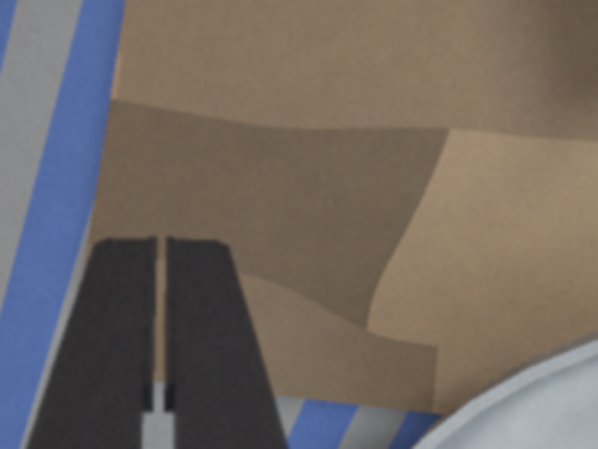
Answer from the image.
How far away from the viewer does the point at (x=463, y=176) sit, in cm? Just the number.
20.5
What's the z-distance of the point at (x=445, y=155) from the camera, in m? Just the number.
0.202
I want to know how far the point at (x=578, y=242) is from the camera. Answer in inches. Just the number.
8.5
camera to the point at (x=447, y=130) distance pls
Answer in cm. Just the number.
19.9
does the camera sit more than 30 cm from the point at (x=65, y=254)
No.
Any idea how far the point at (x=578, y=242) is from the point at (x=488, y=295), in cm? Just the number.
1.9
